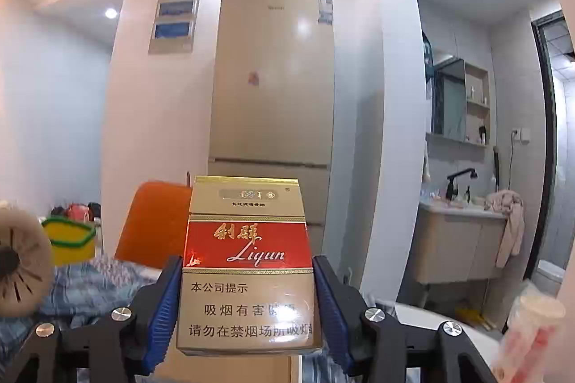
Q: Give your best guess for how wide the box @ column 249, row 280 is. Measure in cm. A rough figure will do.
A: 5 cm
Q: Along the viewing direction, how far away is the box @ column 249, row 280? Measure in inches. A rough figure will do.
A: 4 in
